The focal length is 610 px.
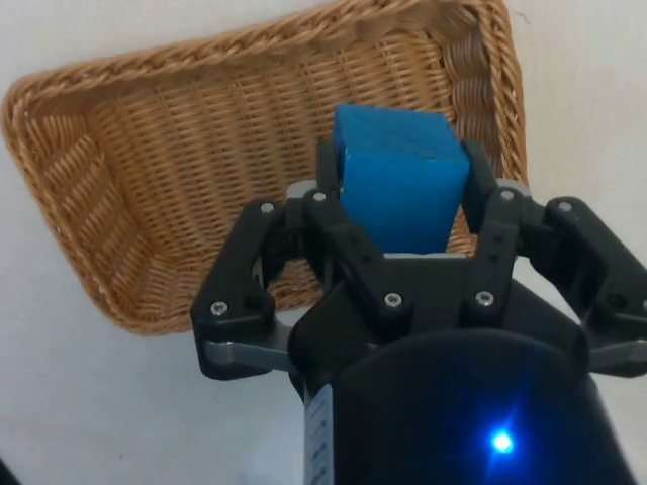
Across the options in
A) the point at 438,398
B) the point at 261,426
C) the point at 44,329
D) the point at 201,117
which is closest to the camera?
the point at 438,398

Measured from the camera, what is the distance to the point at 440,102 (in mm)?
398

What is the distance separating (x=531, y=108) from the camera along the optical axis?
1.365 feet

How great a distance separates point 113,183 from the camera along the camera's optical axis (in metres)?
0.431

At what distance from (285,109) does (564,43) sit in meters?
0.182

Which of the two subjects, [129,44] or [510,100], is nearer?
[510,100]

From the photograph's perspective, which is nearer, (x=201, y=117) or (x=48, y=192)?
(x=48, y=192)

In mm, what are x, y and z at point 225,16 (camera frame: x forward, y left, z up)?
(385, 62, 147)

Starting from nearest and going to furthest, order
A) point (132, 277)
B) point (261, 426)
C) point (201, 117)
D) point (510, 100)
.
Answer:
point (510, 100) → point (201, 117) → point (132, 277) → point (261, 426)

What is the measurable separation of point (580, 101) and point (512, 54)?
10.4cm

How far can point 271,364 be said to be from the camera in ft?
0.493

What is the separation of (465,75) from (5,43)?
0.957 ft

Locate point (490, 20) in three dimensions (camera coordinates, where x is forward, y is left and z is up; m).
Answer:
(0.328, -0.087, 0.123)

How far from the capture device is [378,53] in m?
0.383

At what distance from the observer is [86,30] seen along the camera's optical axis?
0.391 metres

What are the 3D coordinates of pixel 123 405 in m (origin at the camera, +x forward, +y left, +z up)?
(0.579, 0.189, -0.143)

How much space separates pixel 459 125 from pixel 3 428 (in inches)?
20.18

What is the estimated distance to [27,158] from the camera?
1.202ft

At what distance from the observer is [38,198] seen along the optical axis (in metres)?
0.383

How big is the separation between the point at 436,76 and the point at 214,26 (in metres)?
0.143

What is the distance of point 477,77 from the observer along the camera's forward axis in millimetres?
362

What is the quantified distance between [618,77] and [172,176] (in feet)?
1.000

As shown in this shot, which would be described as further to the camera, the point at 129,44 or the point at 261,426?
the point at 261,426
